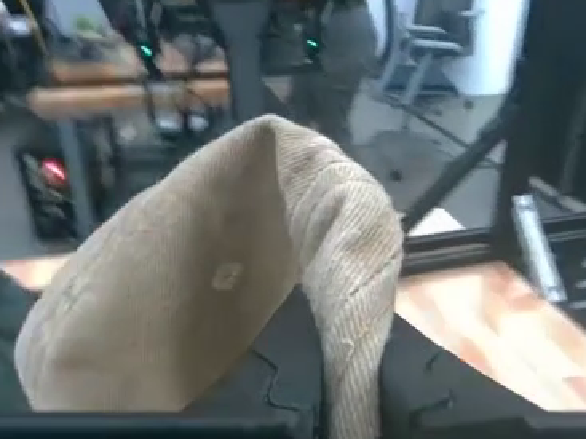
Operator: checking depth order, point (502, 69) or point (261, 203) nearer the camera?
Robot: point (261, 203)
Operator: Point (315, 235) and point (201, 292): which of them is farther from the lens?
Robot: point (201, 292)
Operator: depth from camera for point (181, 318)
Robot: 5 inches
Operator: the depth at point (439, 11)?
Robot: 148 inches
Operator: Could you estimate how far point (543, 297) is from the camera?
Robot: 28 inches
